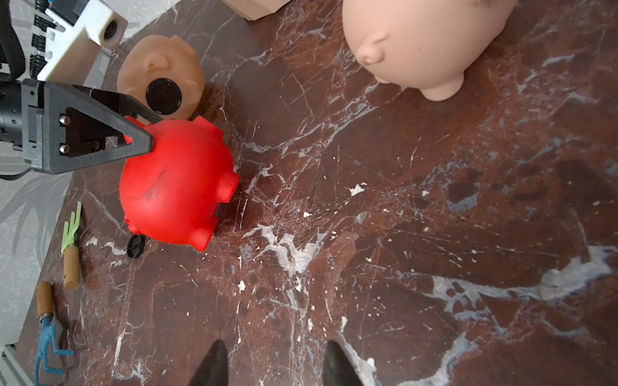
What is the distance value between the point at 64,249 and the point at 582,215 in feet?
2.296

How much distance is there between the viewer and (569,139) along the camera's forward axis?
0.632 feet

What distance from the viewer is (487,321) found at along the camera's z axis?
0.608 ft

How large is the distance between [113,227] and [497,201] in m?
0.515

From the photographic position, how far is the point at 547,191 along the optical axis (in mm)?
190

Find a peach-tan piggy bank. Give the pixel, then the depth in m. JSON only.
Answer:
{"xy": [435, 12], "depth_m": 0.168}

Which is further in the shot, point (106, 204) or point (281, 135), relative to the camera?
point (106, 204)

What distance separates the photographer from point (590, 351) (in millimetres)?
164

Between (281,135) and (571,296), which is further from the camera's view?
(281,135)

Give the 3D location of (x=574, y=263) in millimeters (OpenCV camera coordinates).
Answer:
(144, 36, 176)

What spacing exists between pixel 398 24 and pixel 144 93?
0.309 meters

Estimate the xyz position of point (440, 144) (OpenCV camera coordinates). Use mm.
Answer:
(96, -34, 227)

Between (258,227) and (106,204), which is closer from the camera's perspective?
(258,227)

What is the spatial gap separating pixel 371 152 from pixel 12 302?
2.708 feet

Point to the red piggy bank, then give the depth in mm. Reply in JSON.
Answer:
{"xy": [175, 186], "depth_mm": 229}

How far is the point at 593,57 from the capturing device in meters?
0.199

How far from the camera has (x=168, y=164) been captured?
0.747 ft

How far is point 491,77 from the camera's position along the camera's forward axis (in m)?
0.223

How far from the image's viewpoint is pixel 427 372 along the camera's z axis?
0.627ft
